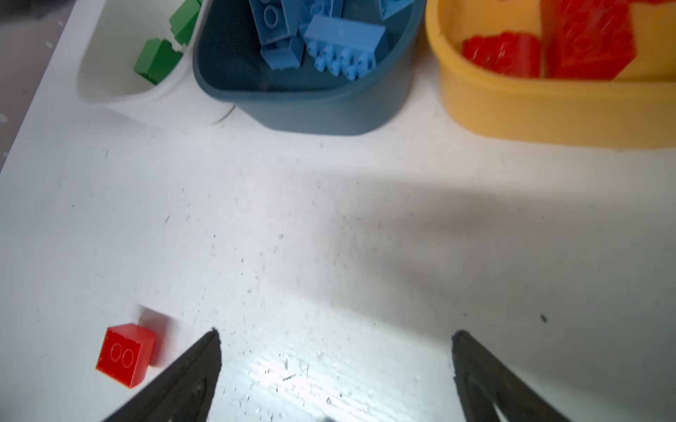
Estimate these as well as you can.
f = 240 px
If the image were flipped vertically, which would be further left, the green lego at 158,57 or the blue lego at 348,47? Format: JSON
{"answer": "the green lego"}
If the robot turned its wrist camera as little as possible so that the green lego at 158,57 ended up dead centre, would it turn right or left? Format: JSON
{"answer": "left"}
